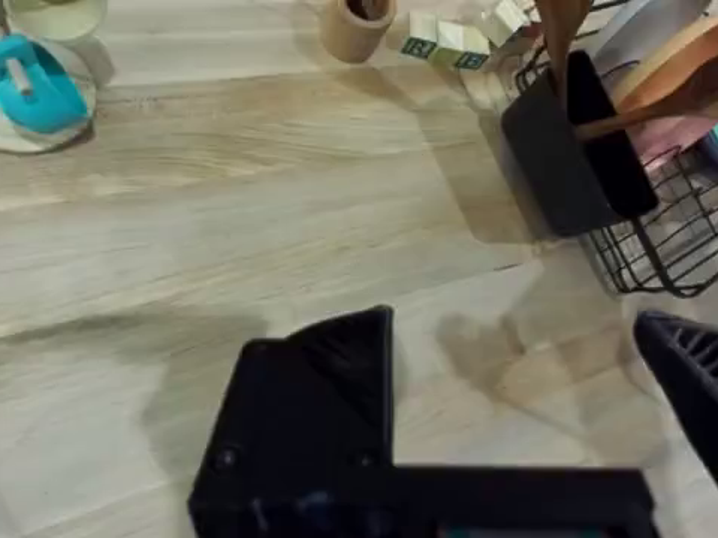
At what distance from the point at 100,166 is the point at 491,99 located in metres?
0.391

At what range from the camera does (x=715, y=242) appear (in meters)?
0.659

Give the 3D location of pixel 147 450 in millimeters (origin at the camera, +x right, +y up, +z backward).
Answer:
(-159, -137, -420)

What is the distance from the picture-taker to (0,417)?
0.396m

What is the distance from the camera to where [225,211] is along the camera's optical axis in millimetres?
474

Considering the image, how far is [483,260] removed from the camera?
0.546 m

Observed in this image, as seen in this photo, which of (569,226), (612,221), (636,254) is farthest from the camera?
(636,254)

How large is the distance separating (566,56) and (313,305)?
0.297 meters

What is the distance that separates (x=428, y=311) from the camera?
516 mm

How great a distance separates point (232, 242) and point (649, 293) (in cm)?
46.7

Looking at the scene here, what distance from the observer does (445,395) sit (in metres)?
0.504

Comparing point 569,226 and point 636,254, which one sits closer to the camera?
point 569,226

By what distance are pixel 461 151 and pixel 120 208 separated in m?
0.327

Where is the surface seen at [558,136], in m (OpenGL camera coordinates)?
(0.176, 0.116, -0.470)

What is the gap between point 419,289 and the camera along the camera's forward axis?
51.8 cm

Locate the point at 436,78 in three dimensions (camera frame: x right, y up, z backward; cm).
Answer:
(8.2, 20.1, -57.1)

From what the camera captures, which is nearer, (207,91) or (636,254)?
(207,91)

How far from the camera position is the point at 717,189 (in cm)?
67.6

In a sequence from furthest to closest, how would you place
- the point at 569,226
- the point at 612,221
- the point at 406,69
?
the point at 406,69 > the point at 569,226 > the point at 612,221

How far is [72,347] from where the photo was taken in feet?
1.373

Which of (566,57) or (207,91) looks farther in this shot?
(207,91)

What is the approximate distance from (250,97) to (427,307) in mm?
252

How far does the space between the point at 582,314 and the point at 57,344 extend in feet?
1.602
